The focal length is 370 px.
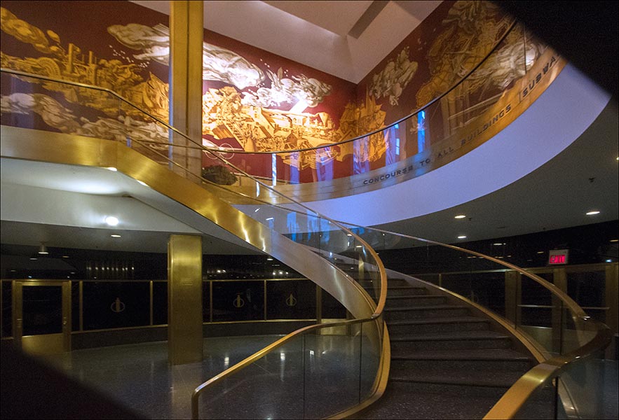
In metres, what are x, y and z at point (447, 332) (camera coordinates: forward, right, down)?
(5.02, 1.85, 1.65)

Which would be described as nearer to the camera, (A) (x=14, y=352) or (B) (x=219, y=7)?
(A) (x=14, y=352)

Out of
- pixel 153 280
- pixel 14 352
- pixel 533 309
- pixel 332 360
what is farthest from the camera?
pixel 153 280

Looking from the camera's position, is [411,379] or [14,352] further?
[14,352]

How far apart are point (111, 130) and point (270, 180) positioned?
16.1 ft

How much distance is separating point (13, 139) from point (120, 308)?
6222 mm

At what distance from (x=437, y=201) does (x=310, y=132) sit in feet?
25.5

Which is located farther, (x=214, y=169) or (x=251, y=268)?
(x=251, y=268)

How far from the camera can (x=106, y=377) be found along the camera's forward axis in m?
5.99

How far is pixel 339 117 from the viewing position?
1436 cm

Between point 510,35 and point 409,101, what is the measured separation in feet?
22.9

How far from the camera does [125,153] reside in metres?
5.46

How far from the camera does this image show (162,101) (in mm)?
11188

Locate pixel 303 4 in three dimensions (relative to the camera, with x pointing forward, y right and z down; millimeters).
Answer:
(9883, -167, -5446)

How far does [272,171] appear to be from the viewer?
10.1 meters

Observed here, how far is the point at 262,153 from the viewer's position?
1010cm

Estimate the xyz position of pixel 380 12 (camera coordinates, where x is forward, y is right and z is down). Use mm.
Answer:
(11734, 2225, -6223)

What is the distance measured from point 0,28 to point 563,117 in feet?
38.9

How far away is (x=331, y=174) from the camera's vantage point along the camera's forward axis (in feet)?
33.2

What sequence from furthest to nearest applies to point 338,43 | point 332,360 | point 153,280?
point 338,43 → point 153,280 → point 332,360

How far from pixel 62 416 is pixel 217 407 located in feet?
9.03

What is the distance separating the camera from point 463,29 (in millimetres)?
10953

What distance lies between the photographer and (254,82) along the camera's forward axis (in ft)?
41.6
